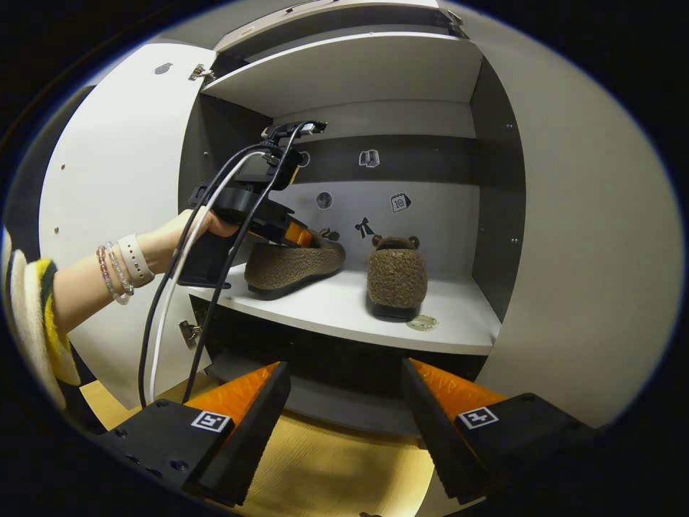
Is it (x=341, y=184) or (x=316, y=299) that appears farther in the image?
(x=341, y=184)

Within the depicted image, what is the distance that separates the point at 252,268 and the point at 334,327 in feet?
0.482

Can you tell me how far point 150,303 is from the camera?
0.257 metres

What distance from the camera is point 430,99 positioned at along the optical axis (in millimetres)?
366

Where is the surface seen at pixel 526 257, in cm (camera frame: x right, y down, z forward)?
(14.7, -0.2, 14.3)

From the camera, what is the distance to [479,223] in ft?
1.280

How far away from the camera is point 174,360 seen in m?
0.285

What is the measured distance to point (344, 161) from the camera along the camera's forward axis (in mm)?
467

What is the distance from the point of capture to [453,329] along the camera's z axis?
218mm

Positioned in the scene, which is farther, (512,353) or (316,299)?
(316,299)

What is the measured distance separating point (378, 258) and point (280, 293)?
16.9 cm

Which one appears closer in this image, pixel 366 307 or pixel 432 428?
pixel 432 428

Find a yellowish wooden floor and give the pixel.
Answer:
[326, 467]

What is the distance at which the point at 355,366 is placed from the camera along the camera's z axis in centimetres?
40.9

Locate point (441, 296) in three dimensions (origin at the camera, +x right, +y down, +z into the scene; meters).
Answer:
(0.146, 0.064, 0.320)

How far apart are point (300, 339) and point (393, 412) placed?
296mm

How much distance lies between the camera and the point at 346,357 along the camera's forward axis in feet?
1.439

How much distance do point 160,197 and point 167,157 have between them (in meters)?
0.080
